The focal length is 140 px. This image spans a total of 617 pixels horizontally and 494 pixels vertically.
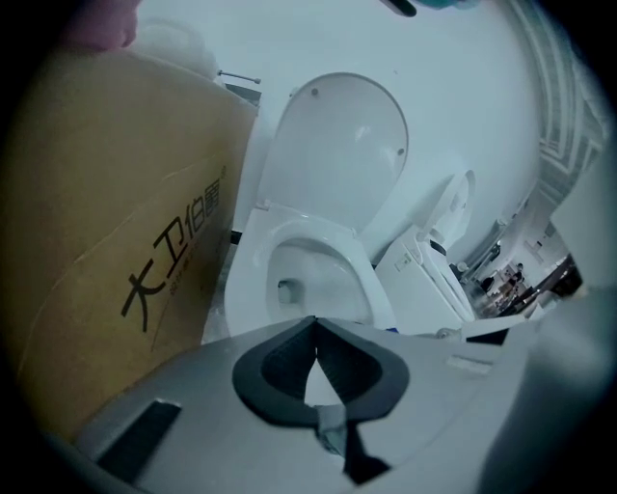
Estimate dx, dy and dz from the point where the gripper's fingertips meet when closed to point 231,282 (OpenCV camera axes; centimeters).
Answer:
(-12.7, 0.3, 9.4)

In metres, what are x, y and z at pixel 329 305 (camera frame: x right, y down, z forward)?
(0.062, 0.194, 0.447)

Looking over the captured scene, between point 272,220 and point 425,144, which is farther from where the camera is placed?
point 425,144

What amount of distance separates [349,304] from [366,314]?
0.076 m

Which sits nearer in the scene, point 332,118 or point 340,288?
point 332,118

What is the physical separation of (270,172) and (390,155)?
1.103ft

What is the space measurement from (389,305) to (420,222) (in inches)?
32.46

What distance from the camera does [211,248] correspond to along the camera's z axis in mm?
396

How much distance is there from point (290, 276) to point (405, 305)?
662mm

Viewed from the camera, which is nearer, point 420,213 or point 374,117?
point 374,117

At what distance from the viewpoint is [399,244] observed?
32.53 inches

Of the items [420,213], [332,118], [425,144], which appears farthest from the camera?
[420,213]

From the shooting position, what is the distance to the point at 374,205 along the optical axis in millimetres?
437

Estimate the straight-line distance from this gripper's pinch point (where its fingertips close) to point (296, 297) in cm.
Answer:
43.1

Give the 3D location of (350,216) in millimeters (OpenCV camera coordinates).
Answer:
(131, -94, 457)

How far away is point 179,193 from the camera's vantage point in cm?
17.0

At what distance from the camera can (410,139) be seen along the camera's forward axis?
1.681 ft

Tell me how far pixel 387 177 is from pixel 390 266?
0.643m

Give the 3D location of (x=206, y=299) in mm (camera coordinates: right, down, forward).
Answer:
(-354, 186, 422)

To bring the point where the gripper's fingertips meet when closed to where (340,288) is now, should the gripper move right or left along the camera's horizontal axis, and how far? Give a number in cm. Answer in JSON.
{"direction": "right", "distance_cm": 9.1}

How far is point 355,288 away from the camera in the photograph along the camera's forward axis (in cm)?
39.1

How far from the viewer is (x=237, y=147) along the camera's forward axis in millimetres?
369

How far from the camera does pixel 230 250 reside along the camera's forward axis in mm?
725

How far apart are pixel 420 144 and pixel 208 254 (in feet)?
3.290

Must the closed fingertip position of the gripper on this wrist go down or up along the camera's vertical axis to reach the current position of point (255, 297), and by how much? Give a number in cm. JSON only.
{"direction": "down", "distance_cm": 2.7}

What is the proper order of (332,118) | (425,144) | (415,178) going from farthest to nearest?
(415,178) > (425,144) > (332,118)

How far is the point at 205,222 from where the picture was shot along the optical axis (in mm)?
306
